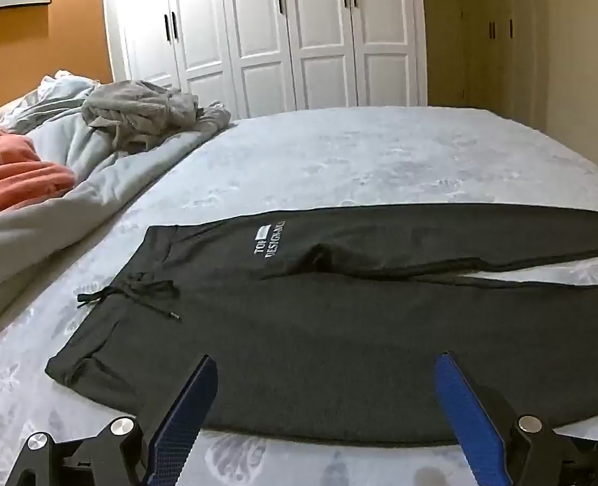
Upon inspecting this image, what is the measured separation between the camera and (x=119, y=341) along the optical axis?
0.302m

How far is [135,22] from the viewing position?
186.1 centimetres

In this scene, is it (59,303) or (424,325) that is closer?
(424,325)

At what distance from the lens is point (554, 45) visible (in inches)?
69.35

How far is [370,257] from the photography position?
35.0 cm

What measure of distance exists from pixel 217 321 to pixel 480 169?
60.7 centimetres

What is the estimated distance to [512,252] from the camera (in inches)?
13.71

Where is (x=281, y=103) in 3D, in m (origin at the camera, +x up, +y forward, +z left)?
(0.973, 2.162, 0.136)

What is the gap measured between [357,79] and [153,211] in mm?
1823

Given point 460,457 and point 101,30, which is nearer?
point 460,457

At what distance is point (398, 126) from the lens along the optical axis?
103.0 centimetres

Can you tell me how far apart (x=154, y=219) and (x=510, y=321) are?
0.614 m

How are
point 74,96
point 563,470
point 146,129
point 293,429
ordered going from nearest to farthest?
1. point 563,470
2. point 293,429
3. point 146,129
4. point 74,96

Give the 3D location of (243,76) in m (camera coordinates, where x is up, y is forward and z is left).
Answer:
(1.164, 2.078, 0.403)

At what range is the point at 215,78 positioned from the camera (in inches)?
82.83

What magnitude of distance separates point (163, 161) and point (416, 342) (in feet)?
2.925

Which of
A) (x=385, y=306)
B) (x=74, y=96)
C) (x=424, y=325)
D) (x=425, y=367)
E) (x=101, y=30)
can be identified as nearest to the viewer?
(x=425, y=367)

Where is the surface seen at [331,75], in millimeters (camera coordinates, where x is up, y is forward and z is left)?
(1130, 2009, -196)

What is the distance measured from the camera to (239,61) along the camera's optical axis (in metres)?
2.022

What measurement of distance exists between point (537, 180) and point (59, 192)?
107.4cm

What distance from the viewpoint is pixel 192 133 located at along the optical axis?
120.2 centimetres

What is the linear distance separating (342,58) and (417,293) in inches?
81.39

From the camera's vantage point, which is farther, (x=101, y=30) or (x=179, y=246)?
(x=101, y=30)
